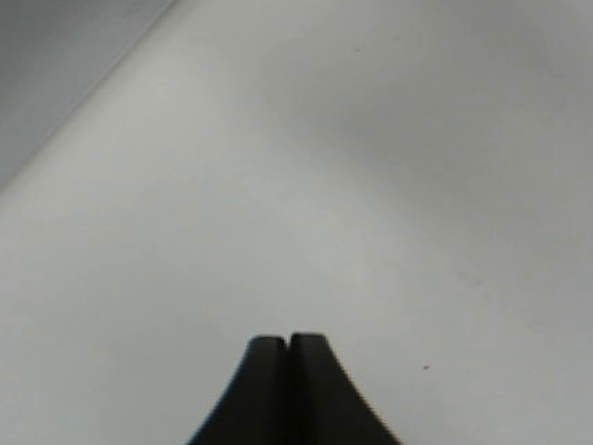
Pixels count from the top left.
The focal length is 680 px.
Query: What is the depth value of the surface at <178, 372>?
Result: 347 millimetres or so.
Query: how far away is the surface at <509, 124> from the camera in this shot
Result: Roughly 297 millimetres.
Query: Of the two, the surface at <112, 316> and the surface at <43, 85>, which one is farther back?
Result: The surface at <112, 316> is the farther one.
